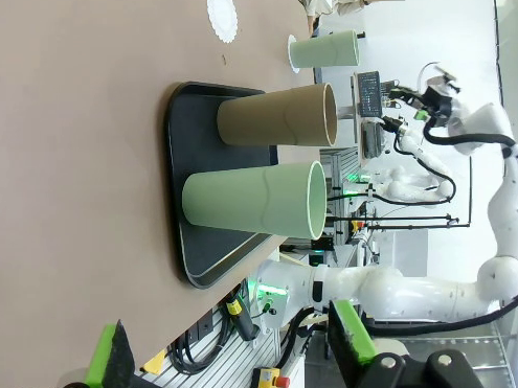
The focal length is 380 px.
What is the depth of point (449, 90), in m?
0.833
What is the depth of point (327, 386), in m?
2.486
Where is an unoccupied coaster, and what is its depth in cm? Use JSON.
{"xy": [223, 17], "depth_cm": 56.0}
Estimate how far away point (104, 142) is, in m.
0.339
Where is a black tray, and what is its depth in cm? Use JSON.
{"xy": [209, 251], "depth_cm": 51.6}
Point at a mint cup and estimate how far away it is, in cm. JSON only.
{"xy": [278, 200], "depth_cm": 38.9}
